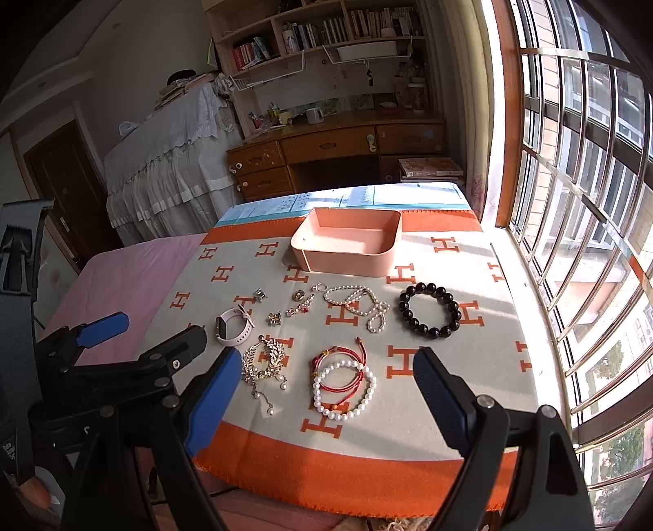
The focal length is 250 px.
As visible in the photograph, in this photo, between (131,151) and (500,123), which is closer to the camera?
(500,123)

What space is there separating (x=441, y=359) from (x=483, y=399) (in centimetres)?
21.8

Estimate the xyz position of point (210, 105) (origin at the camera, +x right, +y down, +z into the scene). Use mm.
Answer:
(-706, -1061, 1104)

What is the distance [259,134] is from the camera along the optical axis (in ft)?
4.321

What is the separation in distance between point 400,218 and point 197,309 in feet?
1.327

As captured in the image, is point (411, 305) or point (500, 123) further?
point (500, 123)

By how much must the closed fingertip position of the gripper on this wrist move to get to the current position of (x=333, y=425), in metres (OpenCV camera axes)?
(0.005, 0.123, 0.114)

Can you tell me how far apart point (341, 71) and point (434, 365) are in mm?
1740

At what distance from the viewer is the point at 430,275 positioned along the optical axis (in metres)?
0.362

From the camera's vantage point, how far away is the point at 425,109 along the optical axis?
1036 millimetres

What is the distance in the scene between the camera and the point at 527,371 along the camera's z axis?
21.7cm

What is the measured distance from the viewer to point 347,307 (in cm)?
35.2

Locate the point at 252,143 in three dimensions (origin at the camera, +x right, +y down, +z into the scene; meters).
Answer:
(-0.406, -0.744, 1.160)

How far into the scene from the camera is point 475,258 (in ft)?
1.187

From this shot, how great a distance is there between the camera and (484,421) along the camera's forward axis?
6.1cm

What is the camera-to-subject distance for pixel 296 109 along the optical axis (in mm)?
1409

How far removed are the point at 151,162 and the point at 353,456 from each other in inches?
77.43

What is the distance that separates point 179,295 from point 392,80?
161.7 cm

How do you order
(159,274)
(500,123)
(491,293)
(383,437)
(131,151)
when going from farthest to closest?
(131,151)
(159,274)
(500,123)
(491,293)
(383,437)

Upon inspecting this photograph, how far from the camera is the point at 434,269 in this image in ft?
1.204

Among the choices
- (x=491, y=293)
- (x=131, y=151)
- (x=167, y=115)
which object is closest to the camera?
(x=491, y=293)

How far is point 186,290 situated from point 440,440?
521mm

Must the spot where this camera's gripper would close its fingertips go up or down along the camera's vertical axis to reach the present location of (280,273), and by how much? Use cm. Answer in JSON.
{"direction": "up", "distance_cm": 5.1}

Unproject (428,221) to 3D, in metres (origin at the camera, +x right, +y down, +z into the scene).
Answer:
(0.199, -0.117, 0.454)

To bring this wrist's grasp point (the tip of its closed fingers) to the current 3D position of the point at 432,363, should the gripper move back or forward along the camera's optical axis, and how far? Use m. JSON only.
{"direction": "back", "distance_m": 0.031}

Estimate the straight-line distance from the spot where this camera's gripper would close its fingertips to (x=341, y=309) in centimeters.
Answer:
22.7

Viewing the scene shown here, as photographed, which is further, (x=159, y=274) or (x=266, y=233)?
(x=159, y=274)
